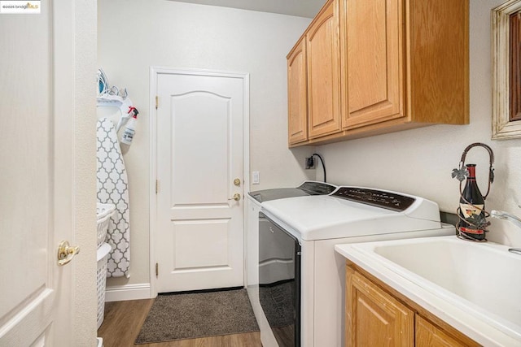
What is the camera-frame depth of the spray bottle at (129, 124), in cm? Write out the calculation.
Opposite edges: (136, 108), (125, 144)
Real size across the view ≈ 33.7 cm
Size in the image = √((136 - 125)² + (144 - 108)²) = 38 px
Focal length ≈ 240 px
Depth = focal length · real size / size in the image = 240 · 33.7 / 38 = 212.8 cm
